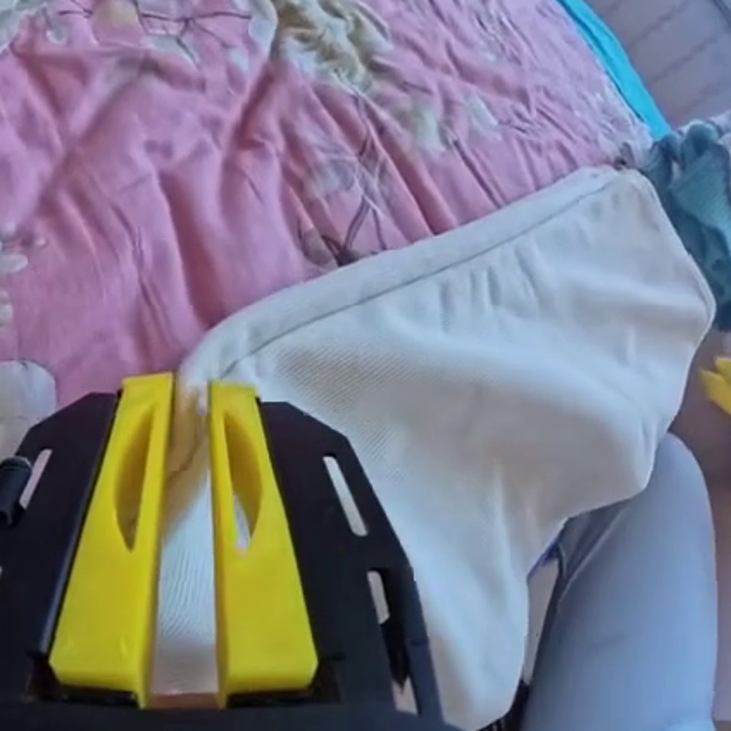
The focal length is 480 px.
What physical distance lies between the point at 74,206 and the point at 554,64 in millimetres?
793

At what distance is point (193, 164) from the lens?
0.287 m

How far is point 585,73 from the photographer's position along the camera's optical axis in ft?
2.648

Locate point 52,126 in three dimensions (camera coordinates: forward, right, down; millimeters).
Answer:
(239, -184, -156)

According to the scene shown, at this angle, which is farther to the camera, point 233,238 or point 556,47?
point 556,47

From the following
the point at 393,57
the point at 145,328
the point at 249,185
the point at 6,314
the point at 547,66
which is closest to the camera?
the point at 6,314

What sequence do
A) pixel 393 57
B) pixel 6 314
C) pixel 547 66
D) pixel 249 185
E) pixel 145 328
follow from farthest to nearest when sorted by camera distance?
1. pixel 547 66
2. pixel 393 57
3. pixel 249 185
4. pixel 145 328
5. pixel 6 314

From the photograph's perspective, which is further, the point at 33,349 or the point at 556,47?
the point at 556,47

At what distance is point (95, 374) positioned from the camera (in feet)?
0.721

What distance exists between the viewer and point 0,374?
189 millimetres

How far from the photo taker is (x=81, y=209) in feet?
0.772

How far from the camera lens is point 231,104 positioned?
32.2 cm

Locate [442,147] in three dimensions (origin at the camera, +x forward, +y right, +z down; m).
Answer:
(0.431, 0.079, -0.196)

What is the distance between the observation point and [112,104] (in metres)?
0.266

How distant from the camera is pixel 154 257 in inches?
10.02

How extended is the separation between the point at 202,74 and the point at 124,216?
15.0 cm

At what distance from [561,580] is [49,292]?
1.868 feet

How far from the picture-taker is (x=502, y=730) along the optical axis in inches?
16.67

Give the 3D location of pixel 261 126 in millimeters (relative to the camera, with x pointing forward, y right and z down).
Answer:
(331, -67, -177)

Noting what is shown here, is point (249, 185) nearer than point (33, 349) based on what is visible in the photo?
No

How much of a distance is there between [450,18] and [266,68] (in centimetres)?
35.2

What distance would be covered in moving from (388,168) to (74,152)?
0.242 meters
